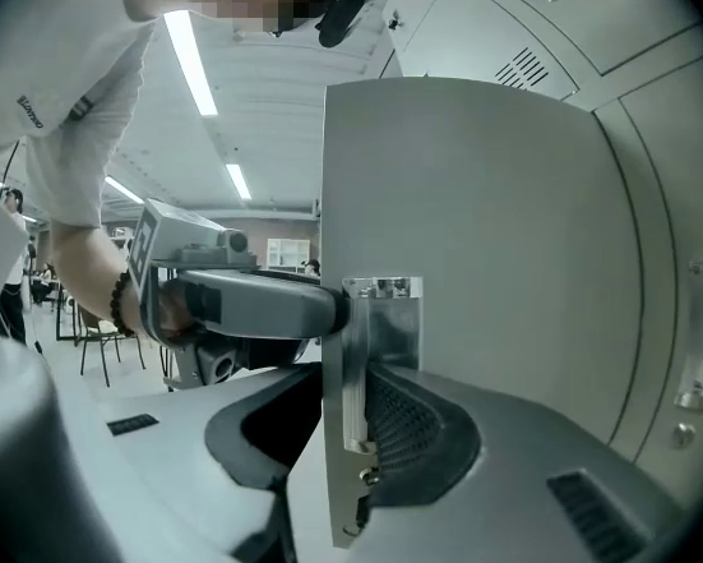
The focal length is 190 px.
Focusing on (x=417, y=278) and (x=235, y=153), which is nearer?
(x=417, y=278)

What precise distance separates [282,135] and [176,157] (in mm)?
1980

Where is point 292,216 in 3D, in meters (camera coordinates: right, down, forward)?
(-1.478, -1.636, 4.567)

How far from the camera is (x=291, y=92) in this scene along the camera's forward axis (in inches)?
65.10

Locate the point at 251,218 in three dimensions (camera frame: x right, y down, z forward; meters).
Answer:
(-2.525, -1.571, 4.391)

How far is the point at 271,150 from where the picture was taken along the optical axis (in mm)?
2569

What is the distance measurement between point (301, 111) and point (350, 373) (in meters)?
3.00

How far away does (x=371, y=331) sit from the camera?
0.10 m

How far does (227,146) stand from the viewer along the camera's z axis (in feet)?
7.53

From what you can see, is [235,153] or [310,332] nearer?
[310,332]

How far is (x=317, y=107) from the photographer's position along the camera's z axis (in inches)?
75.87

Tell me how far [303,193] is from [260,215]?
1.31 meters

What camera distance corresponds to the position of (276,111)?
1889mm

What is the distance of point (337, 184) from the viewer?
0.11 m

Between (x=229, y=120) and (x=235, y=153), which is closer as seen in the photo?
(x=229, y=120)

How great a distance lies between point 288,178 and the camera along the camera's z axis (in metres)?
3.33

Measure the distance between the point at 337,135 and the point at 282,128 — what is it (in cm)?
309.2

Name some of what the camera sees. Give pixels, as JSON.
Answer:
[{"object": "handle", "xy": [699, 327]}]
